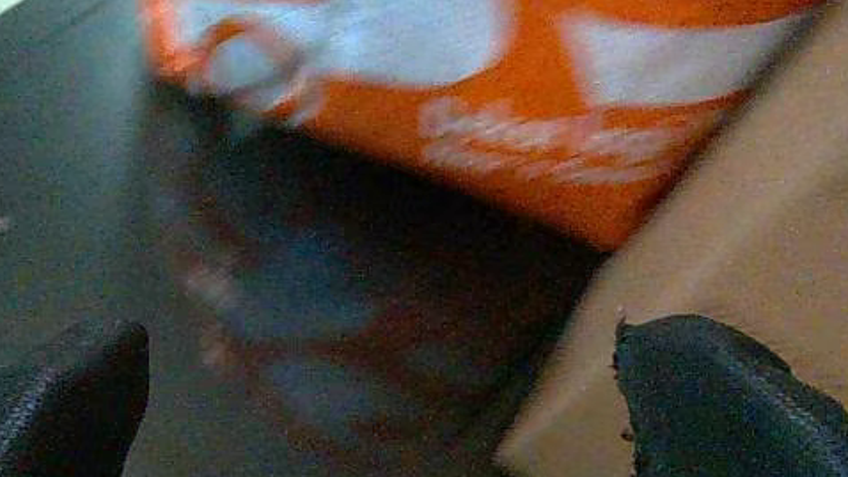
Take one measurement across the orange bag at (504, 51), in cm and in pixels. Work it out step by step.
True size ≈ 26.4 cm
Edge pixels: (151, 51), (776, 51)
Size in the image = 776 - 151 = 625 px
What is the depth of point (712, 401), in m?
0.081
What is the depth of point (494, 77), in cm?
27.6
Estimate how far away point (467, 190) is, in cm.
34.0
